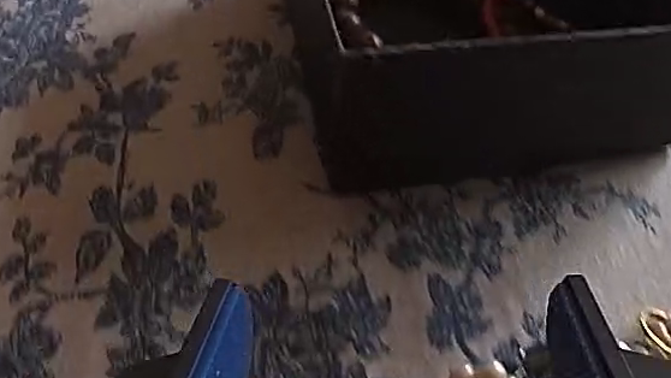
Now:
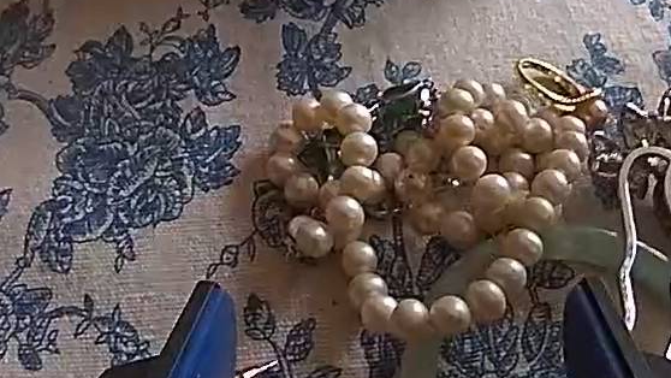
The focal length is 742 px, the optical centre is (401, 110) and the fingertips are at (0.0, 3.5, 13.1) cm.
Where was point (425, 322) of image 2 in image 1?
out of view
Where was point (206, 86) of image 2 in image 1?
[362, 339]
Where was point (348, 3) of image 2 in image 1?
[484, 250]
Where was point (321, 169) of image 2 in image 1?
out of view
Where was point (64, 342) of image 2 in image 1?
out of view
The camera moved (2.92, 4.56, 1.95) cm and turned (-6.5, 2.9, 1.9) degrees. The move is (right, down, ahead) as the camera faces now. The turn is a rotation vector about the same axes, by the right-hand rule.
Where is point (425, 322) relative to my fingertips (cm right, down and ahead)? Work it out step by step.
Match in image 1: out of view, so can't triangulate
Estimated depth ≈ 13.2 cm
Right of the camera = (x − centre x) × depth / focal length = (425 − 401) × 13.2 / 742 = 0.4 cm
Down from the camera = (y − centre y) × depth / focal length = (322 − 110) × 13.2 / 742 = 3.8 cm
Offset = (right, down, depth) − fingertips = (0.4, 3.8, 13.2) − (0.0, 3.5, 13.1) = (0.4, 0.3, 0.1) cm
Between the fingers? yes
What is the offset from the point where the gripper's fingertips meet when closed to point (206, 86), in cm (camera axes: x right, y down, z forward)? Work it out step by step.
Match in image 1: (362, 339)
Lens distortion: small
With the camera's turn undone = (362, 339) rotated by (6.5, -2.9, -1.9) degrees = (332, 252)
Parallax in y = 252 − 86 = 166 px
Pixels from centre = 252 − 110 = 142 px
Depth = (focal length × move down − pixels from centre × move ahead) / parallax = (742 × 4.56 − 142 × 1.95) / 166 = (3383.52 − 276.9) / 166 = 3106.62 / 166 = 18.7 cm
Right of the camera ≈ -5.1 cm
Down from the camera ≈ -0.6 cm
Offset = (right, down, depth) − fingertips = (-5.1, -0.6, 18.7) − (0.0, 3.5, 13.1) = (-5.1, -4.1, 5.6) cm
Between the fingers? no
